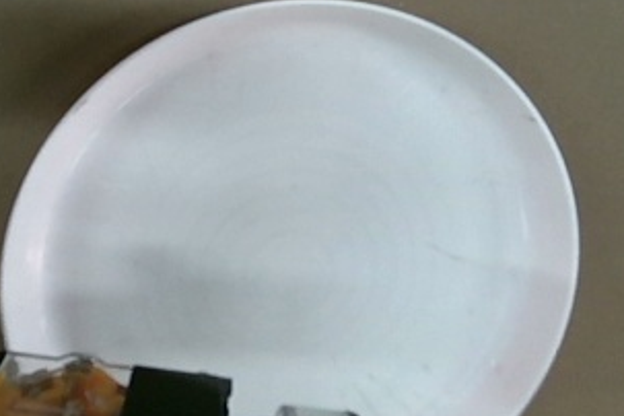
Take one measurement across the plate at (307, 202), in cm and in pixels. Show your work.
Physical size ≈ 17.7 cm
Edge pixels: (59, 123), (566, 319)
Apparent size = √((566 − 59)² + (319 − 123)²) = 544 px
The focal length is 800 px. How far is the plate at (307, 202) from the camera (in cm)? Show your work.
Depth = focal length × physical size / apparent size = 800 × 17.7 / 544 = 26.0 cm
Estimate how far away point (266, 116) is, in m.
0.251
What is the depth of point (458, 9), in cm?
24.9
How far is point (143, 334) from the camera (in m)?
0.268
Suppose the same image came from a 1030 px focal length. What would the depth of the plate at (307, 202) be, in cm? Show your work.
Depth = focal length × physical size / apparent size = 1030 × 17.7 / 544 = 33.5 cm
